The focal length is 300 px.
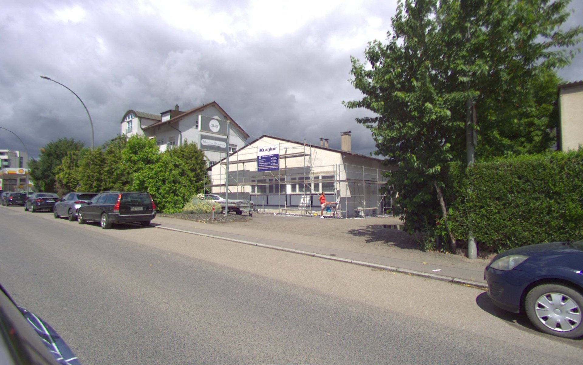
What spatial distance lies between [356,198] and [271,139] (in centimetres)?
860

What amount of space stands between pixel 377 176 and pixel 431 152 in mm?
18036

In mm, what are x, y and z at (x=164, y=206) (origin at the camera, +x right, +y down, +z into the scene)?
(-7383, 1439, 18244)

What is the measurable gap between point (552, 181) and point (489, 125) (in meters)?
1.77

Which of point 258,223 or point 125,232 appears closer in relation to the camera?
point 125,232

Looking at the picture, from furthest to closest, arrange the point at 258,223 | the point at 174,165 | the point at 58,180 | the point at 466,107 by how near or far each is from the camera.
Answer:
the point at 58,180, the point at 174,165, the point at 258,223, the point at 466,107

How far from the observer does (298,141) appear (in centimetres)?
2256

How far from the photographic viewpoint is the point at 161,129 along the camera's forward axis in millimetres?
41150

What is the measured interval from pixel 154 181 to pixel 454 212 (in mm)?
16062

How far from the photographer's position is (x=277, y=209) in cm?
2508

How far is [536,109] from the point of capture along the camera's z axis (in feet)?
21.9

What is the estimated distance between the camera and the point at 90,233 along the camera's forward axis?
35.1 ft

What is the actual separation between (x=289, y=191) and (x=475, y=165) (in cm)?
1804

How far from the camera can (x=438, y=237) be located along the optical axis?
26.7 feet

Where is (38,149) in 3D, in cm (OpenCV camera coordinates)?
(-2716, -339, 3308)

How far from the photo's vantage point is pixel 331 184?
2193cm

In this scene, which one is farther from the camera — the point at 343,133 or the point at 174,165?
the point at 343,133

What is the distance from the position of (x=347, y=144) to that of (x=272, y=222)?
14391 millimetres

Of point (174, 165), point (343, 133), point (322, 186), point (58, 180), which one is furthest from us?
point (58, 180)

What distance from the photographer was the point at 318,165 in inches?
886

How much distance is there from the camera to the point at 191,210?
54.8 ft

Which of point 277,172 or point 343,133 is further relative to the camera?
point 343,133

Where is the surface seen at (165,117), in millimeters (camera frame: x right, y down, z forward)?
(-16262, -8294, 40726)
